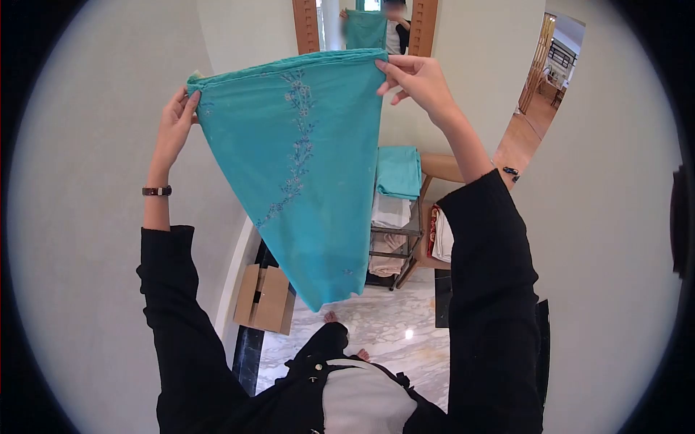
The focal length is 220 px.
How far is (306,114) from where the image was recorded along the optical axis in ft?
1.02

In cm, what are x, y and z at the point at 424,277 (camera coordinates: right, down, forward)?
(56.8, 41.9, 154.1)

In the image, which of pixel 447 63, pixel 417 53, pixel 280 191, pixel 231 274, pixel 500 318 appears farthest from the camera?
pixel 447 63

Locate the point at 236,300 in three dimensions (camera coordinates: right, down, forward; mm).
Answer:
(-706, 506, 1232)

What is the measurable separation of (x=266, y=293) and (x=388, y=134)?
113.8cm

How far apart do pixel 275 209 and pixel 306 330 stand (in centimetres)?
118.0

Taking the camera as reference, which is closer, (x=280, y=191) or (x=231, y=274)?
(x=280, y=191)

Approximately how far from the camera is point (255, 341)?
4.337 feet

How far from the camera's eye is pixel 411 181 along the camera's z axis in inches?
35.99

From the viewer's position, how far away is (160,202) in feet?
0.77

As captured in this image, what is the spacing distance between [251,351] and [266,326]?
414 millimetres

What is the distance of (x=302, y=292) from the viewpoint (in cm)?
101.1

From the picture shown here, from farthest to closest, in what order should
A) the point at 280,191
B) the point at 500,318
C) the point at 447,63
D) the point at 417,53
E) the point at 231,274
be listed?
the point at 447,63, the point at 231,274, the point at 417,53, the point at 280,191, the point at 500,318

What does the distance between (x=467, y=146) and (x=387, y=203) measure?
2.777 ft

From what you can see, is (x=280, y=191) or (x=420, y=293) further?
(x=420, y=293)

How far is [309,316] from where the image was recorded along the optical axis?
1423 mm

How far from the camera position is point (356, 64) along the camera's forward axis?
25.5cm

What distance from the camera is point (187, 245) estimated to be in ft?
1.03

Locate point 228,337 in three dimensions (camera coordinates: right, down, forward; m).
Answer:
(-0.790, 0.775, 1.185)

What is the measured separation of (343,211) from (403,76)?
356 mm

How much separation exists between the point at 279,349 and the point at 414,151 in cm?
149.3

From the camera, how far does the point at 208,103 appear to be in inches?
10.09
